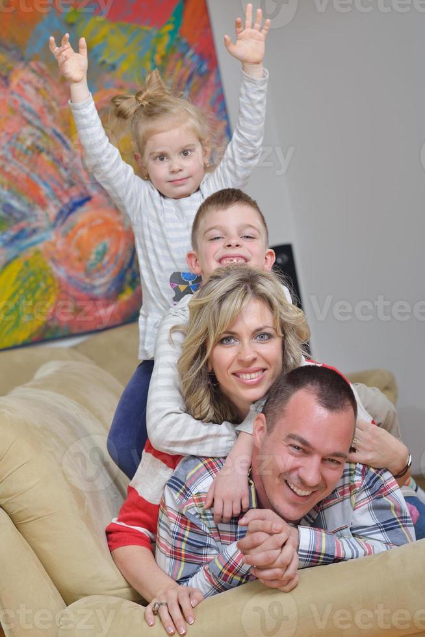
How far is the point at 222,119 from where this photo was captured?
360 cm

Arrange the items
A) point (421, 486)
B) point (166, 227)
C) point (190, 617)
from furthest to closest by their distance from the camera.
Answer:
point (421, 486) → point (166, 227) → point (190, 617)

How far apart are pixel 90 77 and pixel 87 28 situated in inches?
7.9

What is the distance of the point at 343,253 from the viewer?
3557 millimetres

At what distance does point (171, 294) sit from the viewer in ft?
6.66

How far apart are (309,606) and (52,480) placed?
618 mm

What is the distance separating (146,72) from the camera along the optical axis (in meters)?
3.23

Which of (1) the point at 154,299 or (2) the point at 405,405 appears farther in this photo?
(2) the point at 405,405

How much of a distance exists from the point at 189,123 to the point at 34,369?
120cm

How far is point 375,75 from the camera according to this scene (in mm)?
3186

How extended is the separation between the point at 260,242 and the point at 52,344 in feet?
4.74

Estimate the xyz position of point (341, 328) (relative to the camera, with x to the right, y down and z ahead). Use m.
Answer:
(0.66, 0.05, 3.68)

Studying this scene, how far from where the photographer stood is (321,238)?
3.69 m

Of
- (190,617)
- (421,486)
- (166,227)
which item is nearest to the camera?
(190,617)

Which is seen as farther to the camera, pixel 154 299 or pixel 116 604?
pixel 154 299

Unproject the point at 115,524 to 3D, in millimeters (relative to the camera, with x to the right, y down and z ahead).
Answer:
(-217, 464, 1619)

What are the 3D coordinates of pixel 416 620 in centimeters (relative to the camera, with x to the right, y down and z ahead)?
(37, 54, 129)

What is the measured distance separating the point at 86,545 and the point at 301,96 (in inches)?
107

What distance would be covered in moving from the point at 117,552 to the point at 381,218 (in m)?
2.20

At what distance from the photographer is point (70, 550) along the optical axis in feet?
5.02

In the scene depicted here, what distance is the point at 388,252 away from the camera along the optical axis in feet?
10.8

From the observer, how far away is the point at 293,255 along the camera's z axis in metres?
3.75

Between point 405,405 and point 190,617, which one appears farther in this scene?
point 405,405
